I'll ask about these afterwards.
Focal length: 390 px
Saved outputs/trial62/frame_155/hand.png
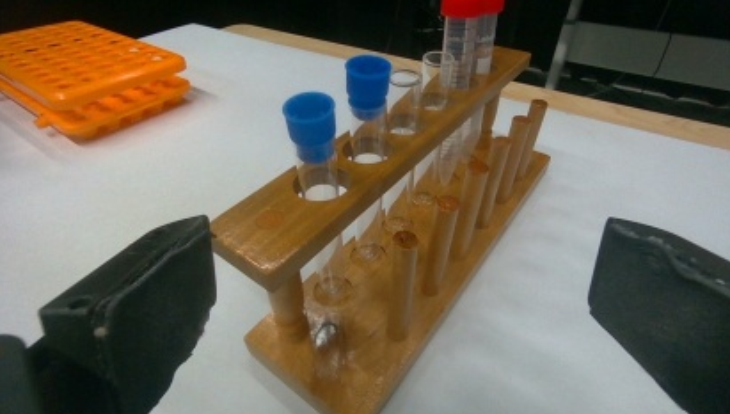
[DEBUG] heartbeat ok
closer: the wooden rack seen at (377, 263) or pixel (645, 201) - the wooden rack seen at (377, 263)
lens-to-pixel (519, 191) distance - 0.257 metres
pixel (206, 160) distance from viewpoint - 0.319 metres
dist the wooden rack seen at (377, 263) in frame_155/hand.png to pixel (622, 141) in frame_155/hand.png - 0.263 metres
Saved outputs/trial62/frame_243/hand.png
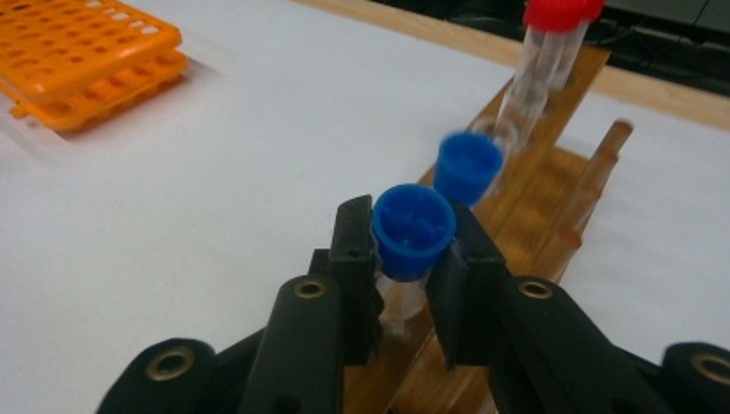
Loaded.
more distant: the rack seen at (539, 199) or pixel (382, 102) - pixel (382, 102)
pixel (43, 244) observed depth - 0.232 metres
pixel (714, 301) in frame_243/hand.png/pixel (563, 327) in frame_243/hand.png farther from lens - pixel (714, 301) in frame_243/hand.png
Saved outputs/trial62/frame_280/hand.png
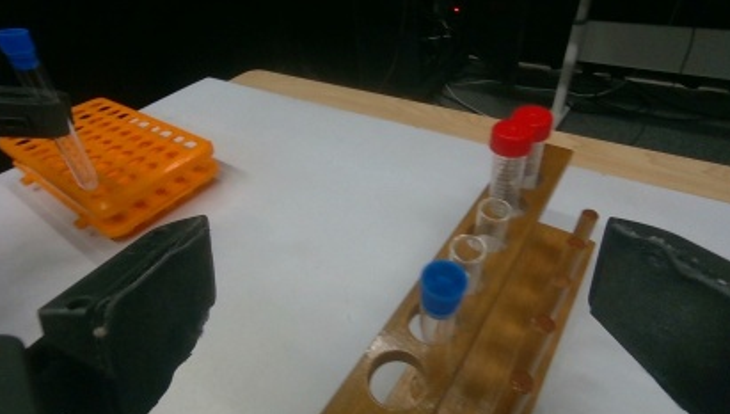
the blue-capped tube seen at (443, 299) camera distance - 0.128 metres
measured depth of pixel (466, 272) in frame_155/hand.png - 0.204 metres
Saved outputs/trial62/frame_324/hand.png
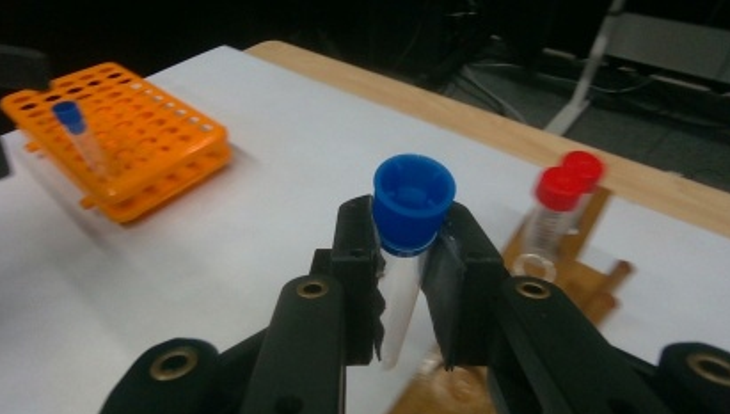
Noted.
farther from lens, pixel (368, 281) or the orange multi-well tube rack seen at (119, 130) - the orange multi-well tube rack seen at (119, 130)
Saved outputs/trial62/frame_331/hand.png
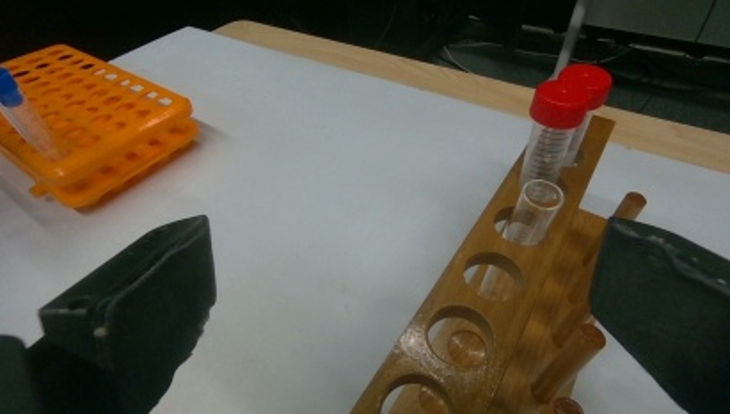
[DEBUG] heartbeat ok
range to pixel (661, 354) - 0.069 metres
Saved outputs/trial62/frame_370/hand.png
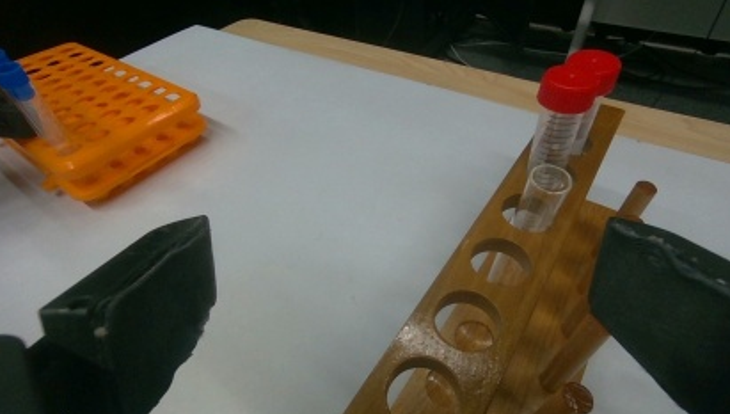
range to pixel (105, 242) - 0.283 metres
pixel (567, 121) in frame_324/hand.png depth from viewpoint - 1.516 metres
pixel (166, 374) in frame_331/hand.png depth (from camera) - 0.068 metres
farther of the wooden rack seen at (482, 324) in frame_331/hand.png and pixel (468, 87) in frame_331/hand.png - pixel (468, 87) in frame_331/hand.png
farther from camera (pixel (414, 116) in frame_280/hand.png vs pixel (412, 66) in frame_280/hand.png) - pixel (412, 66) in frame_280/hand.png
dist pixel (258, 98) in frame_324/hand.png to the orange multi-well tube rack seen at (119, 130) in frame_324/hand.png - 0.177 metres
